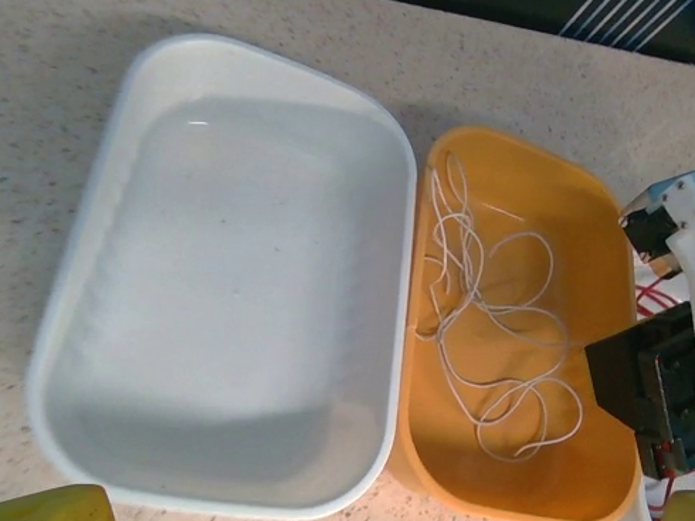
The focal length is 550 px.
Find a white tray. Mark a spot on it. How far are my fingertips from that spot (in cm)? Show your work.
Where the fingertips would meet: pixel (384, 520), depth: about 9.3 cm
White tray: pixel (229, 276), depth: about 32.9 cm
Forward = object depth - fingertip depth = 32.9 - 9.3 = 23.6 cm
Right of the fingertips: about -8.9 cm
Down from the fingertips: about -5.9 cm
Straight-line distance = sqrt(forward^2 + right^2 + down^2) = sqrt(23.6^2 + (-8.9)^2 + (-5.9)^2) = 25.9 cm
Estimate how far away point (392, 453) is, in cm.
29.7
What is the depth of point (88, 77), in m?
0.33
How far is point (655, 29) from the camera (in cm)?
57.1
